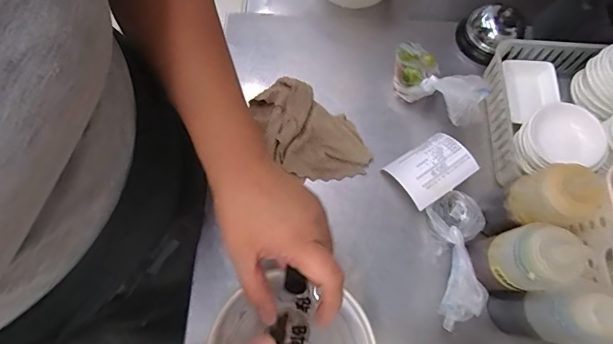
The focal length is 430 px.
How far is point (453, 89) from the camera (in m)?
0.445
